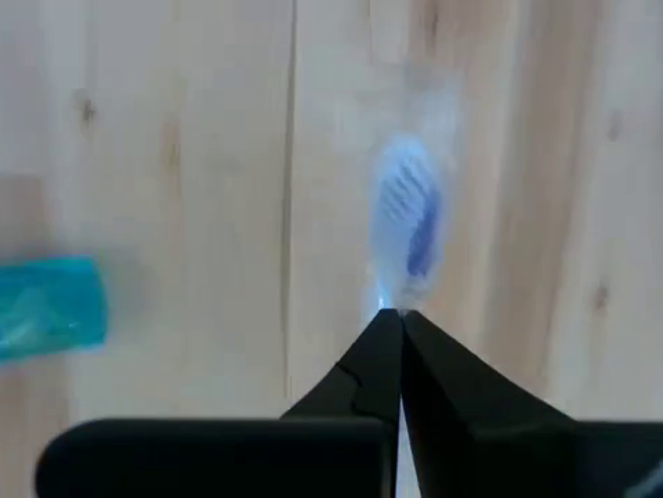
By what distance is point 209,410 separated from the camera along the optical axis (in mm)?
203

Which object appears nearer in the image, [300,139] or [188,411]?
[300,139]

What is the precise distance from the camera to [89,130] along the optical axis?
177 mm

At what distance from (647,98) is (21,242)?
26.6cm

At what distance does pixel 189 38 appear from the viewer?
0.563 ft

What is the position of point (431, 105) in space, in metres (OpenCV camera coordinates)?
(0.041, -0.058, 0.181)

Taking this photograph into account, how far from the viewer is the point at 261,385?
0.661ft

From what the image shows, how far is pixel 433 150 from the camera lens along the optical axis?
0.605 ft

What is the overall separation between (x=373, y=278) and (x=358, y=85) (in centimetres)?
8.0

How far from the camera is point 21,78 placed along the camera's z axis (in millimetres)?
172

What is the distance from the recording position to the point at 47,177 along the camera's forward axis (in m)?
0.18

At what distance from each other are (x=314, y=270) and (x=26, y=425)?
0.14 metres

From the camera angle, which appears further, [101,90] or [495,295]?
[495,295]

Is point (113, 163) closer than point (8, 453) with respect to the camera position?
Yes

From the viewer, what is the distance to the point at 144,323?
193mm

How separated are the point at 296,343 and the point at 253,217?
58 millimetres

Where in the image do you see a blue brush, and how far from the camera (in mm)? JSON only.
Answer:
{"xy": [405, 228], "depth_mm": 190}

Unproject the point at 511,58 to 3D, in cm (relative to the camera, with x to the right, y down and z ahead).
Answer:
(7.4, -7.8, 17.8)
